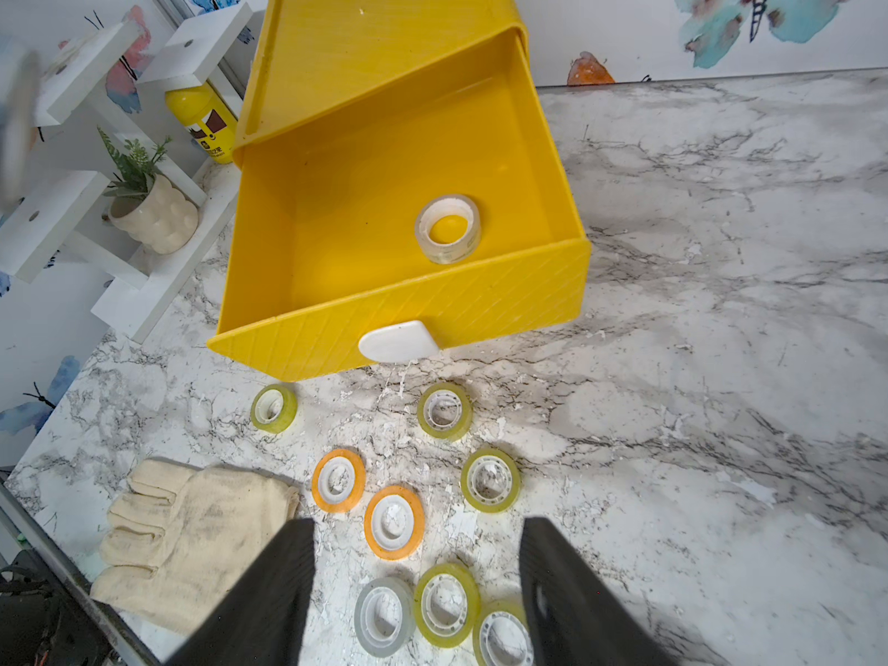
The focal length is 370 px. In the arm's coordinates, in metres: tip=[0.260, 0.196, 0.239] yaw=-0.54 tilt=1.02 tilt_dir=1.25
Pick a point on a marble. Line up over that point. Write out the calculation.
Marble: at (716, 422)
Spot straight below the gripper: (510, 556)
Error right in the picture ≈ 0.161 m
Error up in the picture ≈ 0.081 m
Picture right, in the arm's axes = (cos(yaw), sin(yaw)) = (cos(-0.54), sin(-0.54)) = (0.858, -0.514)
Picture up, in the arm's axes = (-sin(yaw), cos(yaw)) = (0.514, 0.858)
Move = error right × picture right + error up × picture up = 0.161 × (0.858, -0.514) + 0.081 × (0.514, 0.858) = (0.180, -0.013) m
Goal = tip + move = (0.260, 0.196) + (0.180, -0.013) = (0.440, 0.183) m
Distance to move = √(0.180² + (-0.013)²) = 0.180 m
Lined up before moving (within 0.02 m)? 0.180 ≥ 0.02, so no
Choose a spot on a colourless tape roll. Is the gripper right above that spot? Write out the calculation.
Colourless tape roll: at (383, 622)
Spot straight below the gripper: (510, 556)
Error right in the picture ≈ -0.106 m
Error up in the picture ≈ -0.044 m
Picture right, in the arm's axes = (cos(yaw), sin(yaw)) = (cos(-0.54), sin(-0.54)) = (0.858, -0.514)
Picture up, in the arm's axes = (-sin(yaw), cos(yaw)) = (0.514, 0.858)
Move = error right × picture right + error up × picture up = -0.106 × (0.858, -0.514) + (-0.044) × (0.514, 0.858) = (-0.114, 0.017) m
Goal = tip + move = (0.260, 0.196) + (-0.114, 0.017) = (0.146, 0.213) m
Distance to move = √((-0.114)² + 0.017²) = 0.115 m
Lined up (within 0.02 m)? 0.115 ≥ 0.02, so no
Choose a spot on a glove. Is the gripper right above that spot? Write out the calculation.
Glove: at (194, 523)
Spot straight below the gripper: (510, 556)
Error right in the picture ≈ -0.312 m
Error up in the picture ≈ 0.026 m
Picture right, in the arm's axes = (cos(yaw), sin(yaw)) = (cos(-0.54), sin(-0.54)) = (0.858, -0.514)
Picture up, in the arm's axes = (-sin(yaw), cos(yaw)) = (0.514, 0.858)
Move = error right × picture right + error up × picture up = -0.312 × (0.858, -0.514) + 0.026 × (0.514, 0.858) = (-0.254, 0.183) m
Goal = tip + move = (0.260, 0.196) + (-0.254, 0.183) = (0.006, 0.379) m
Distance to move = √((-0.254)² + 0.183²) = 0.313 m
Lined up (within 0.02 m)? 0.313 ≥ 0.02, so no
